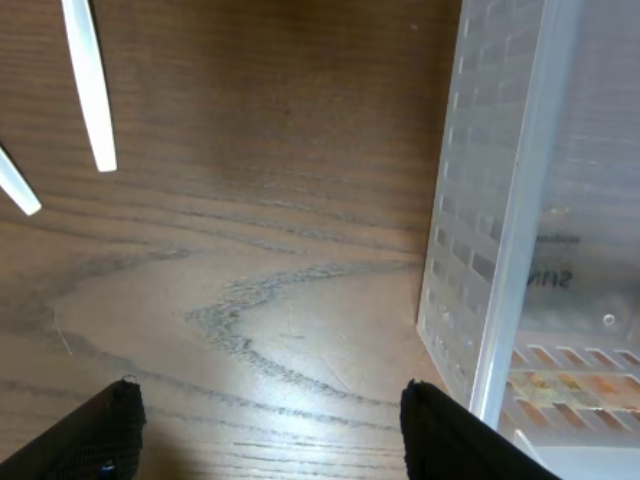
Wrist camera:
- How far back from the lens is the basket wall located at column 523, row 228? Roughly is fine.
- approximately 13 centimetres
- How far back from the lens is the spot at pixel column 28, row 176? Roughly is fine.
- approximately 19 centimetres
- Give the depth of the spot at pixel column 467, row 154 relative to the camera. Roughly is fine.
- approximately 18 centimetres
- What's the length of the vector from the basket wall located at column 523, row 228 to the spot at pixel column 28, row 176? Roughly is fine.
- approximately 19 centimetres
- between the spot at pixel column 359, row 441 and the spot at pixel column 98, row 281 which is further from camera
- the spot at pixel column 359, row 441
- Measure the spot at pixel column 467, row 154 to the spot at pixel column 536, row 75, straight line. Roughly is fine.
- approximately 5 centimetres
